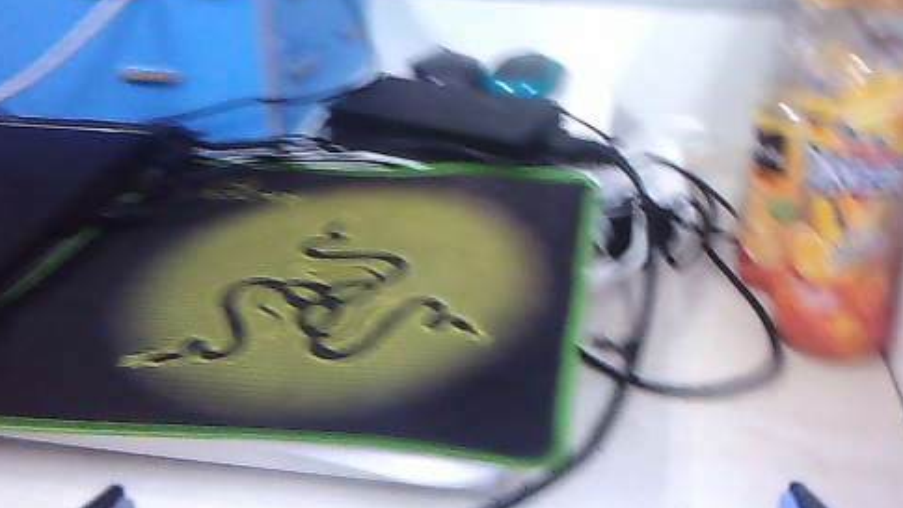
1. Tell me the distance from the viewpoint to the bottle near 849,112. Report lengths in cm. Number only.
42.7
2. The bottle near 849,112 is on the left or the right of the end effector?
right
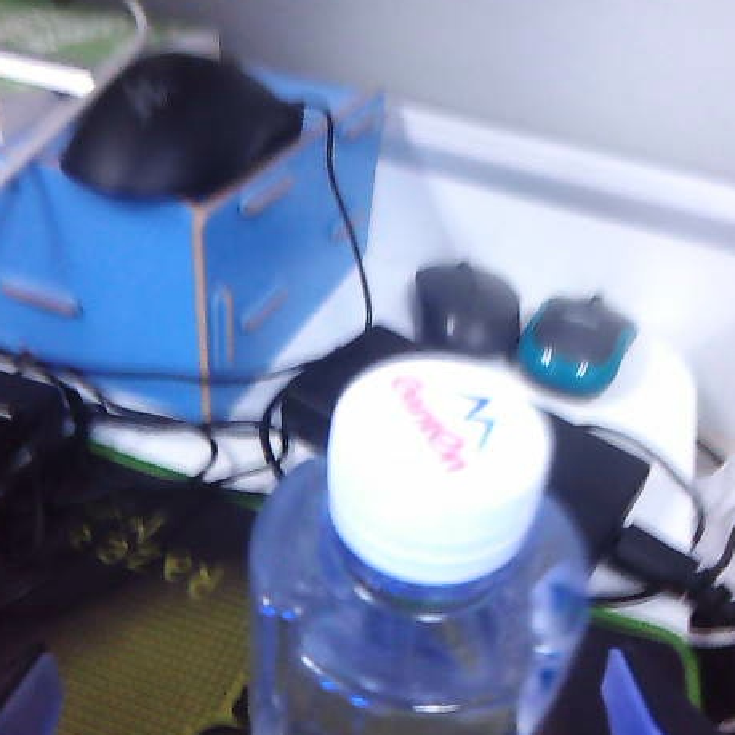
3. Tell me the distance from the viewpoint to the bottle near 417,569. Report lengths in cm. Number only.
10.3
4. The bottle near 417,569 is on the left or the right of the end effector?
right
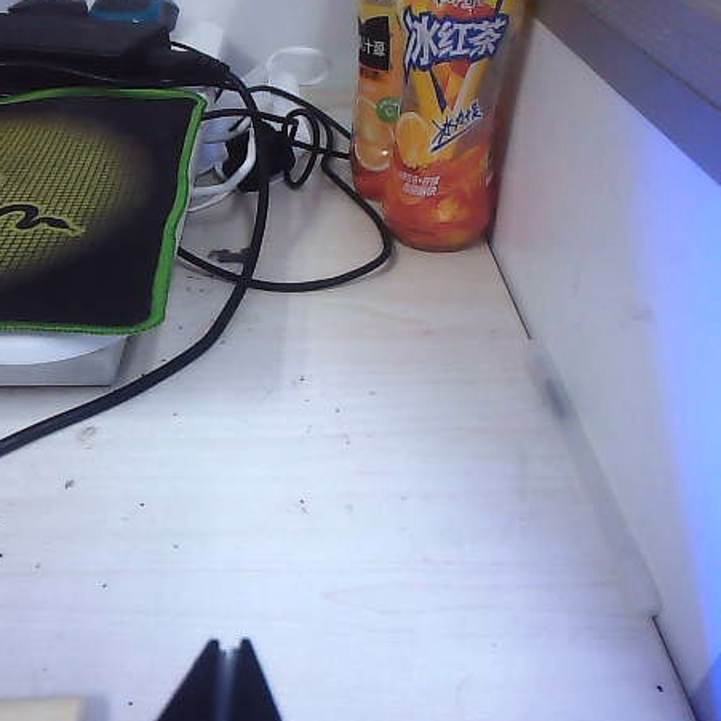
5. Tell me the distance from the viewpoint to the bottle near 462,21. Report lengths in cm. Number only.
35.8
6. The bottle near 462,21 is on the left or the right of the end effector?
right
